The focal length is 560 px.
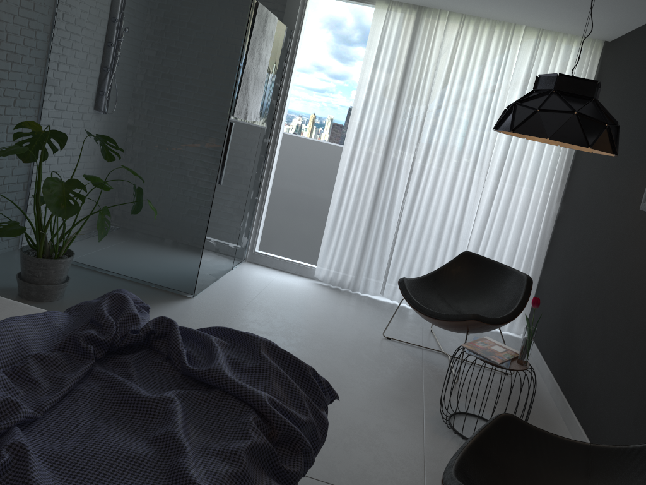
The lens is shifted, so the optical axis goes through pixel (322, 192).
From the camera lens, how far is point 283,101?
4.92 meters

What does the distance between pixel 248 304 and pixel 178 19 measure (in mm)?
2053

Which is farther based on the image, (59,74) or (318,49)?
(318,49)

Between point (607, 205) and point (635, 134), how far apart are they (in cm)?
47

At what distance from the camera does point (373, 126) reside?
15.5 feet

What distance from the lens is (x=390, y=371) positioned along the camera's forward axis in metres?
3.47

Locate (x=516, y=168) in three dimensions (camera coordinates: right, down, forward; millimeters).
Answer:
(1581, -194, 4558)

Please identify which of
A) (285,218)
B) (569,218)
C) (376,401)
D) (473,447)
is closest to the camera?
(473,447)

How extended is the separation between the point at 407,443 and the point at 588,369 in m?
1.21

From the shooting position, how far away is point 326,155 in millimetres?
4966

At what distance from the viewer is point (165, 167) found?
3895 mm

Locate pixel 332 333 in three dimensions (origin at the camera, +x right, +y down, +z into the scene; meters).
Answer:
(0.06, 0.98, 3.87)

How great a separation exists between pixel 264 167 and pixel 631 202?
2.94 metres

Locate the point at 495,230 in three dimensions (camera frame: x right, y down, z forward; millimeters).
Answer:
(1448, 314, 4677)

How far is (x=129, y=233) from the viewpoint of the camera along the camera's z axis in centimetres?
399

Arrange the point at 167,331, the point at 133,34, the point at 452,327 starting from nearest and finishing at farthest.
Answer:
the point at 167,331
the point at 452,327
the point at 133,34

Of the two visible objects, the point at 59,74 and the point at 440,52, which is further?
the point at 440,52

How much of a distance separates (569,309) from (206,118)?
2765mm

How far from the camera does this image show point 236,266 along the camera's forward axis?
486cm

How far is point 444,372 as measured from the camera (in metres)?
3.64

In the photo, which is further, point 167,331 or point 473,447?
point 473,447

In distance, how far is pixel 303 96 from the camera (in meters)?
4.95

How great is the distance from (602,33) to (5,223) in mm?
4224
